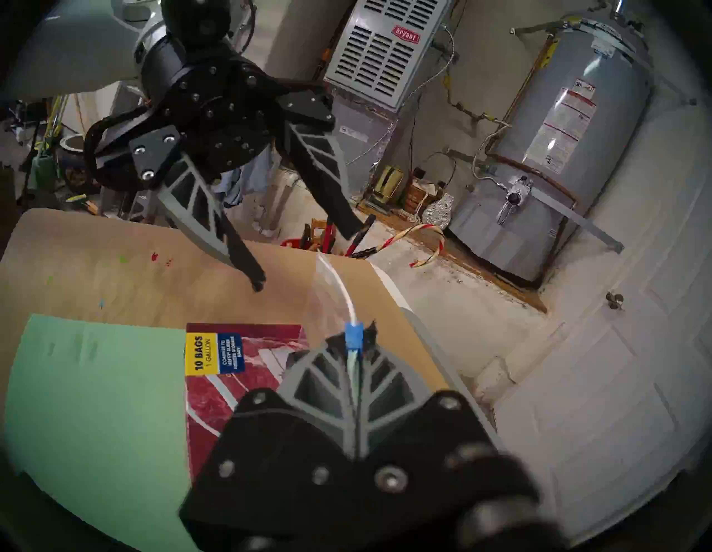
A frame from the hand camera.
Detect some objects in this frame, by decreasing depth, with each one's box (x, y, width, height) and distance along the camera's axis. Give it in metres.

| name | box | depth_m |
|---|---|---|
| crumpled aluminum foil | [422, 193, 32, 37] | 1.530 |
| gray water heater | [449, 11, 203, 273] | 0.970 |

